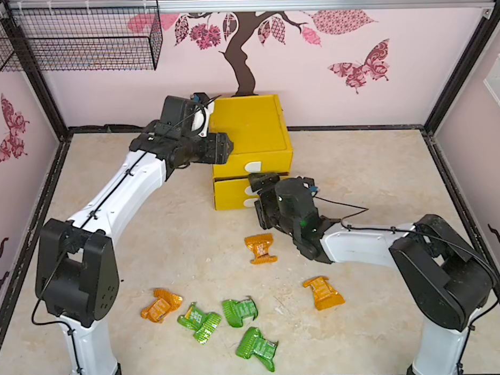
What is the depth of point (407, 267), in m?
0.51
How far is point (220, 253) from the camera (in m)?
0.96
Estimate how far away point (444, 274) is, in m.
0.50
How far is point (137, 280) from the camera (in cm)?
92.1
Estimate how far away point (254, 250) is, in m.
0.96
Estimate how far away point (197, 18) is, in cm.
101.5
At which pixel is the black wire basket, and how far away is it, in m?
(35, 30), 1.070 m
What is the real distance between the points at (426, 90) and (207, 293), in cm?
88.4
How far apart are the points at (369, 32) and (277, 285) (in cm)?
69.6
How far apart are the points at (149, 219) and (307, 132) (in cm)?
56.8
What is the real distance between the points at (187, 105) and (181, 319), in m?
0.47
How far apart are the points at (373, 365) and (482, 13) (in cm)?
88.7
